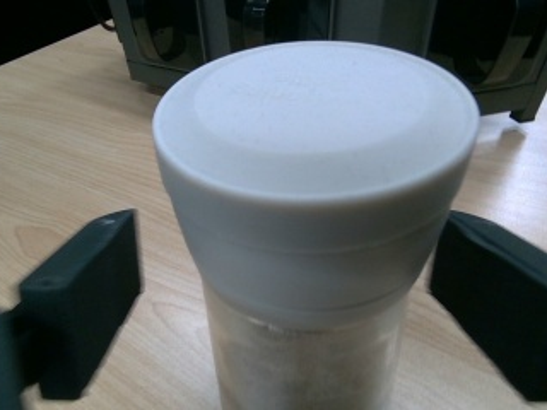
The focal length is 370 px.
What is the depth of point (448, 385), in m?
0.158
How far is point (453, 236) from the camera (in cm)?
8.4
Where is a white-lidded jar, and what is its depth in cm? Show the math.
Location: (317, 132)
Edges: (183, 233), (469, 152)
Span in the image = √((469 - 183)² + (233 - 152)²) = 297 px
Physical span ≈ 5.7 cm
Distance from the camera = focal length · physical span / span in the image = 370 · 5.7 / 297 = 7.1 cm
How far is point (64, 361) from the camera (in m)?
0.066
